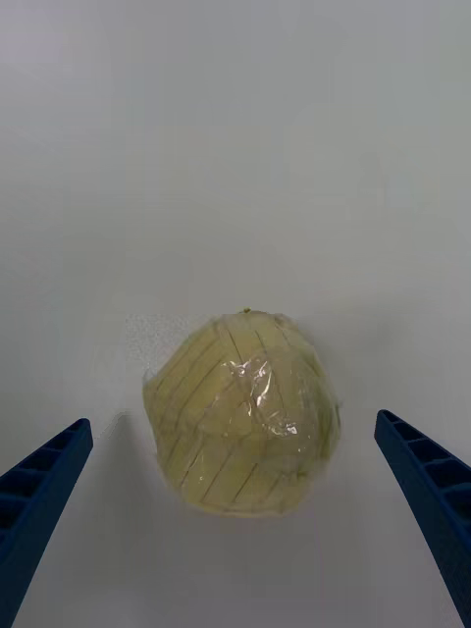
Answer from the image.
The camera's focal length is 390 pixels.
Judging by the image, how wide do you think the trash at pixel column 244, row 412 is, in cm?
5.9 centimetres.
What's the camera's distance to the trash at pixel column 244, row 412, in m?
0.107 metres.
